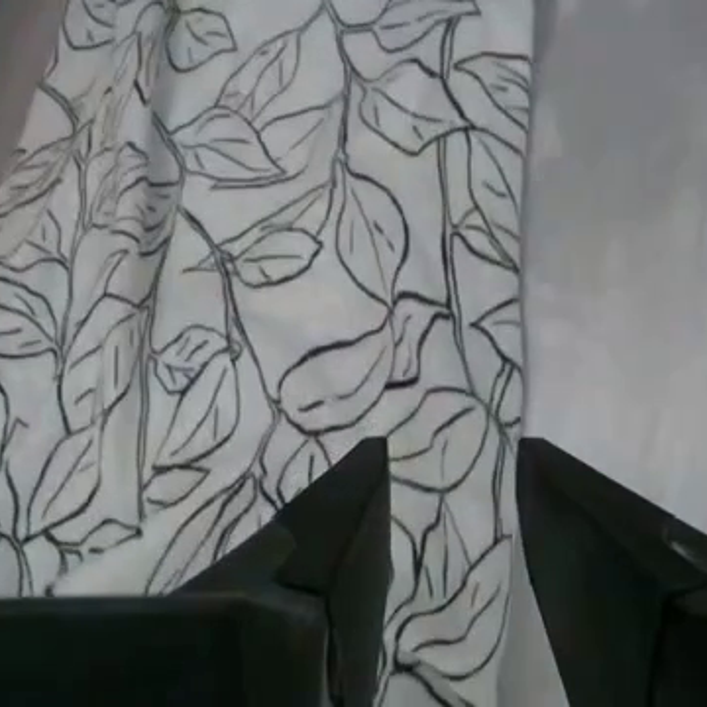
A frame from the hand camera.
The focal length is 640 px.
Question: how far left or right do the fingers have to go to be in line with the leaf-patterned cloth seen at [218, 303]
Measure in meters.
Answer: 0.07 meters to the left

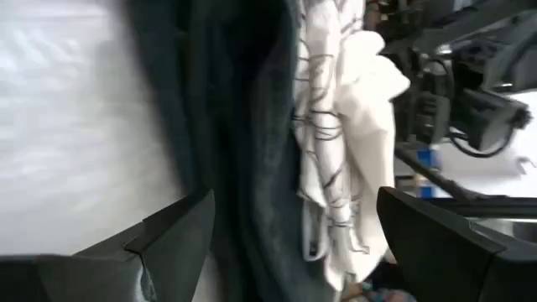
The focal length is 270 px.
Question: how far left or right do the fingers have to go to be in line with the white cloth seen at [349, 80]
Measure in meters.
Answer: 0.04 meters to the right

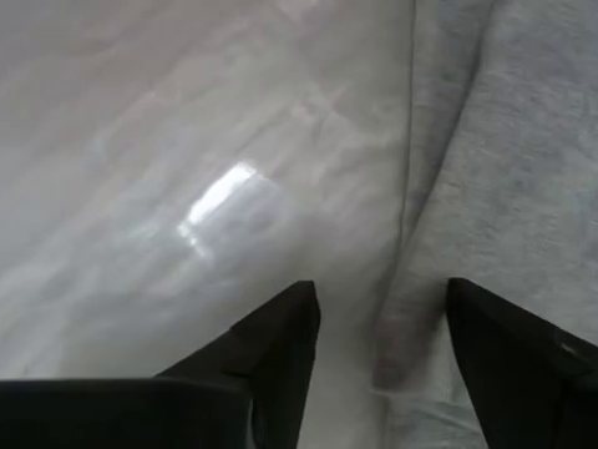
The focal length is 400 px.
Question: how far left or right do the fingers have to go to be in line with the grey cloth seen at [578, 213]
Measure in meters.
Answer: 0.07 meters to the right

